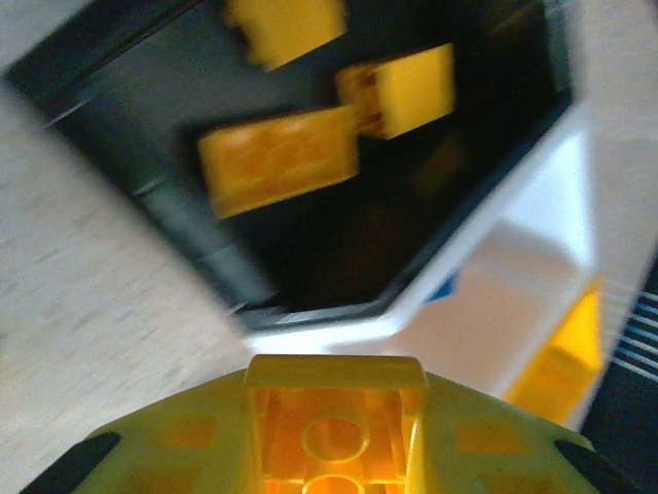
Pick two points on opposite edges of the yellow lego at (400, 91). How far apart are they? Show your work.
Real size ≈ 3.1 cm
Endpoints: (393, 60), (409, 130)
Apparent size = √((409 − 393)² + (130 − 60)²) = 72 px
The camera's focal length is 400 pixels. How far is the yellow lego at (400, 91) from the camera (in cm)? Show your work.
Depth = focal length × real size ÷ apparent size = 400 × 3.1 ÷ 72 = 17.2 cm
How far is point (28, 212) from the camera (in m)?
0.14
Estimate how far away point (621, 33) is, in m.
0.34
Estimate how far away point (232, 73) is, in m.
0.17
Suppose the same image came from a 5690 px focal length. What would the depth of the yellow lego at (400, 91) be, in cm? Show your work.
Depth = focal length × real size ÷ apparent size = 5690 × 3.1 ÷ 72 = 245.0 cm
